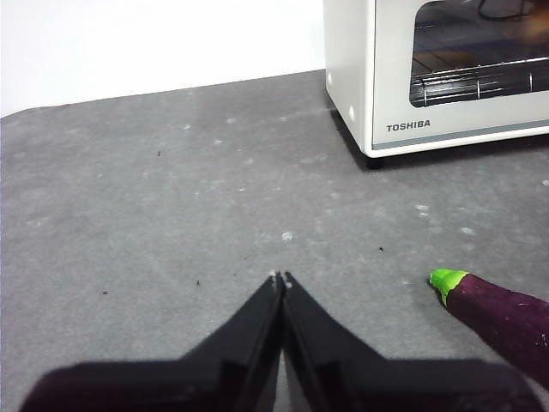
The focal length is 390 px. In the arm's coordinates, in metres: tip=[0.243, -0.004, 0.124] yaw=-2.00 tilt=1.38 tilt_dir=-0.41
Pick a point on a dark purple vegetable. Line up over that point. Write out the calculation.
Dark purple vegetable: at (506, 318)
Going straight down, the gripper lands: below the image
Error right in the image: about 0.116 m
Error up in the image: about 0.062 m
Image right, in the arm's axes = (cos(yaw), sin(yaw)) = (cos(-2.00), sin(-2.00)) = (-0.416, -0.909)
Image up, in the arm's axes = (-sin(yaw), cos(yaw)) = (0.909, -0.416)
Move = error right * image right + error up * image up = 0.116 * (-0.416, -0.909) + 0.062 * (0.909, -0.416) = (0.008, -0.131) m
Goal = tip + move = (0.243, -0.004) + (0.008, -0.131) = (0.251, -0.135) m
Length of the move = sqrt(0.008^2 + (-0.131)^2) = 0.131 m
Lined up already (within 0.02 m)? 0.131 >= 0.02, so no
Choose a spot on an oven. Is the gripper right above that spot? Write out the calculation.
Oven: at (403, 76)
Going straight down, the gripper lands: below the image
Error right in the image: about 0.108 m
Error up in the image: about 0.261 m
Image right, in the arm's axes = (cos(yaw), sin(yaw)) = (cos(-2.00), sin(-2.00)) = (-0.416, -0.909)
Image up, in the arm's axes = (-sin(yaw), cos(yaw)) = (0.909, -0.416)
Move = error right * image right + error up * image up = 0.108 * (-0.416, -0.909) + 0.261 * (0.909, -0.416) = (0.192, -0.207) m
Goal = tip + move = (0.243, -0.004) + (0.192, -0.207) = (0.435, -0.211) m
Length of the move = sqrt(0.192^2 + (-0.207)^2) = 0.282 m
Lined up (within 0.02 m)? 0.282 >= 0.02, so no
